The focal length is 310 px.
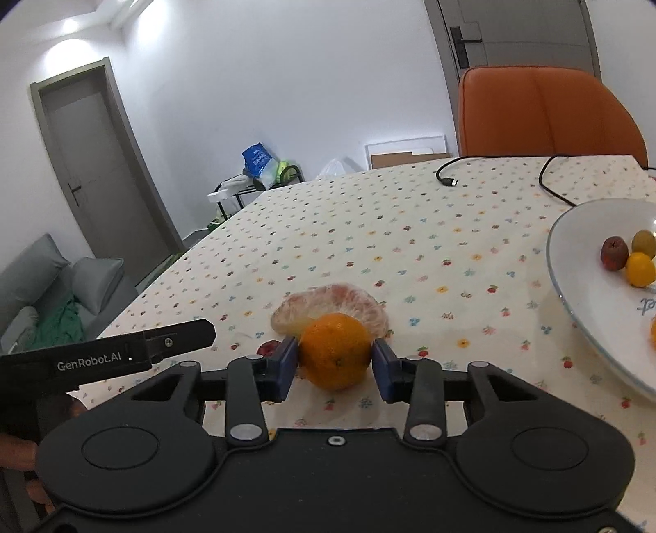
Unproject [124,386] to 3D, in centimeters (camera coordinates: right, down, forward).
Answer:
(-19.4, 10.4, 21.4)

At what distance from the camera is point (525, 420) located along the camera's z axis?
53 mm

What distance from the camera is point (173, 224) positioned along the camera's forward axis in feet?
8.19

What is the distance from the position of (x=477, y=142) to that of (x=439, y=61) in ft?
3.87

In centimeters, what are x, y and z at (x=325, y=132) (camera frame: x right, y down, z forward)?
(-7.2, -83.1, 170.0)

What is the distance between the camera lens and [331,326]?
0.439 feet

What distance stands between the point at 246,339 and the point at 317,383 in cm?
11.5

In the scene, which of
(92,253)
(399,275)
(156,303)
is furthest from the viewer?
(92,253)

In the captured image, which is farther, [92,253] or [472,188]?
[92,253]

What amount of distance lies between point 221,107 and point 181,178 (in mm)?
820

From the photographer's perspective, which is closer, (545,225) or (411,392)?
(411,392)

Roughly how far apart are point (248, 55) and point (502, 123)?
1.74 metres

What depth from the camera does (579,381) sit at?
0.12m

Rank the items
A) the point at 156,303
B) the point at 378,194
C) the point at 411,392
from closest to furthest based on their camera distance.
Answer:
1. the point at 411,392
2. the point at 156,303
3. the point at 378,194

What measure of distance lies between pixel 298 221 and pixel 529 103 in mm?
521

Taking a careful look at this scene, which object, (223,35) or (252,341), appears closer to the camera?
(252,341)

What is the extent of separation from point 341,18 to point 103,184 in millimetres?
2142

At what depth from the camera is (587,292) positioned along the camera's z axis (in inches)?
5.91

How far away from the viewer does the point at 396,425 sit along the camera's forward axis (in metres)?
0.14

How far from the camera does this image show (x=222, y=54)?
60.53 inches

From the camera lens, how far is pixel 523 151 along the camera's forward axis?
0.47 m

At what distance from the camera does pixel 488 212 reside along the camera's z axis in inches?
11.23

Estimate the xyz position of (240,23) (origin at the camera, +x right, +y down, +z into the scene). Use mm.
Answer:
(-606, -1549, 1374)
